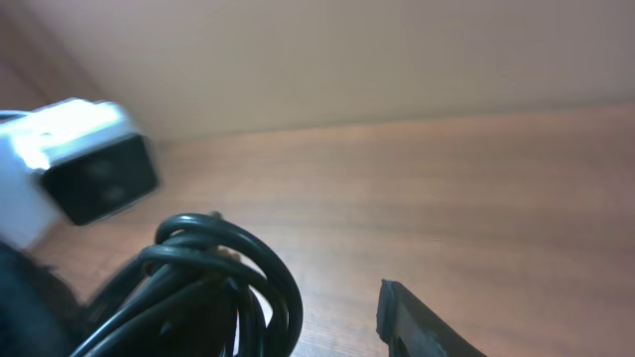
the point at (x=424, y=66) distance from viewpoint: 19.3 inches
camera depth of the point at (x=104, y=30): 25.7 inches
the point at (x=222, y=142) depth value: 29.0 inches
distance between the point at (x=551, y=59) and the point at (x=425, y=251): 12.1 inches
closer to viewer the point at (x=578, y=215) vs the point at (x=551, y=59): the point at (x=578, y=215)
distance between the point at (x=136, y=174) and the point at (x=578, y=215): 16.1 inches
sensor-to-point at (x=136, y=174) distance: 5.7 inches
